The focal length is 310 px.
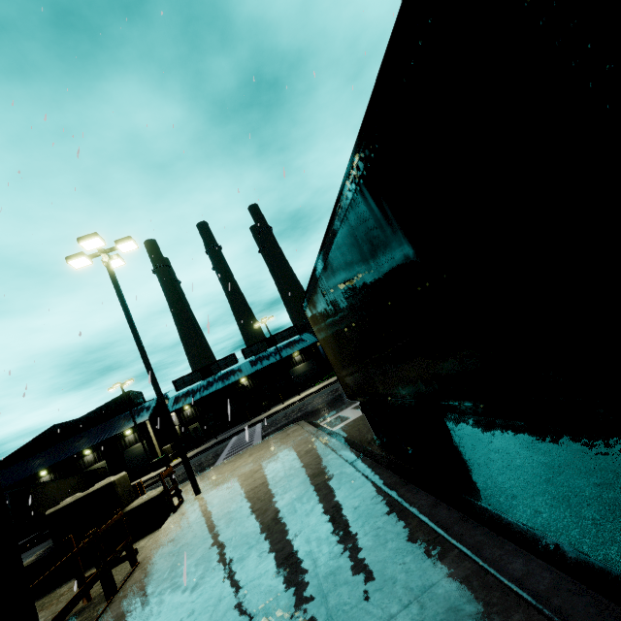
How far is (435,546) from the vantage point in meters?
3.00

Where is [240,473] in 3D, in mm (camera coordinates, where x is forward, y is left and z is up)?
(10711, 2427, -5607)

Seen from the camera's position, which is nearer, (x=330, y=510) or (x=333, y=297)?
(x=330, y=510)

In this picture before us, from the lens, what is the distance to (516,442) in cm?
458

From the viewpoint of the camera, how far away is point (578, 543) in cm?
262

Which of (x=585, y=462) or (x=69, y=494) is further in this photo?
(x=69, y=494)

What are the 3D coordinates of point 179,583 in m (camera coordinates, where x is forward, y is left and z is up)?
(4.88, 2.05, -4.29)

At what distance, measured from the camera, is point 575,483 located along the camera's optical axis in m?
3.28

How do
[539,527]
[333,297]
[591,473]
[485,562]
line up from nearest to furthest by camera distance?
[485,562] → [539,527] → [591,473] → [333,297]

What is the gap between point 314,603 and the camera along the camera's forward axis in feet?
10.0

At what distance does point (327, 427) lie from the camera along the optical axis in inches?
487

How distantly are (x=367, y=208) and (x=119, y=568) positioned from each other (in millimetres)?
10052

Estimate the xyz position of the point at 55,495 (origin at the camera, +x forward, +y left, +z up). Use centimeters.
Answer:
(2919, 2394, -1738)

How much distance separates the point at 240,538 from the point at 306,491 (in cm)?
138

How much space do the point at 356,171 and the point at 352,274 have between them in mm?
1552

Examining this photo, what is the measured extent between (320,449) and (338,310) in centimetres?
468

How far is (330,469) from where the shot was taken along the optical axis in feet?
21.6

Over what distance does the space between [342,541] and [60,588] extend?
9.69 metres

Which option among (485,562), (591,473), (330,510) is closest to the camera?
(485,562)

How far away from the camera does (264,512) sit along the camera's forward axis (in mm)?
6027

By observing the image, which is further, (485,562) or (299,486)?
(299,486)

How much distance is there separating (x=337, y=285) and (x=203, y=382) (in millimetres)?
47920

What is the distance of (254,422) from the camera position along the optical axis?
30.1 m
